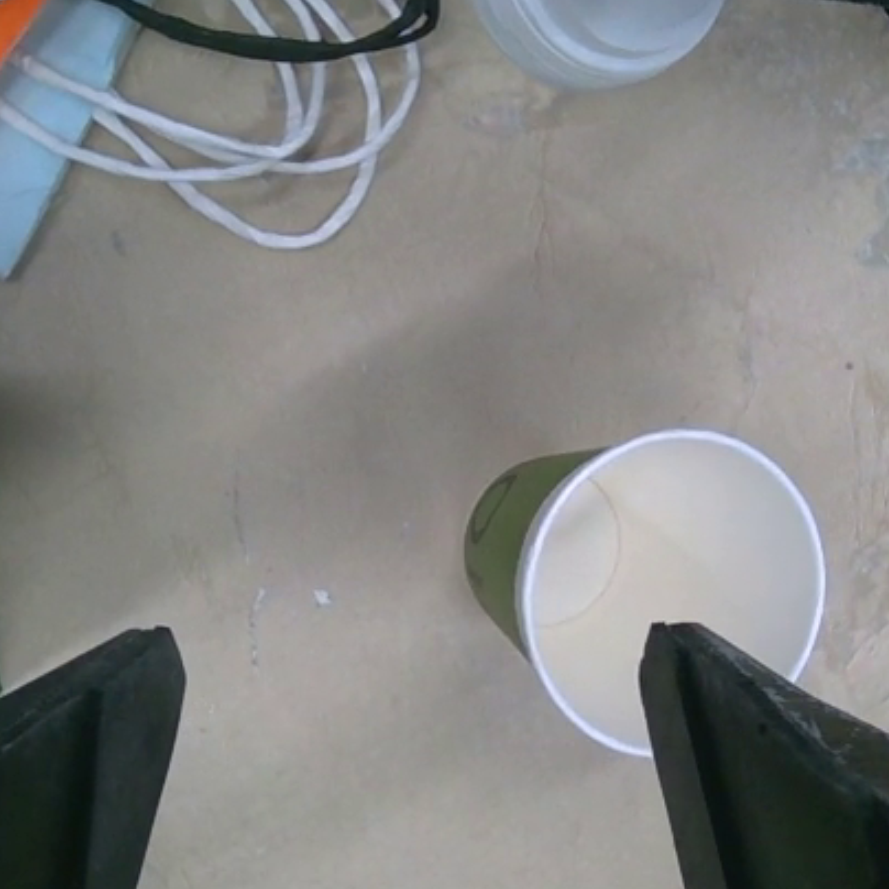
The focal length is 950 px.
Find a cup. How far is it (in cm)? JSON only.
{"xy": [648, 531], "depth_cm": 34.2}
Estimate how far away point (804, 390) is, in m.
0.382
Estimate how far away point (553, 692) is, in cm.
24.1
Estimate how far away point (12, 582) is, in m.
0.307
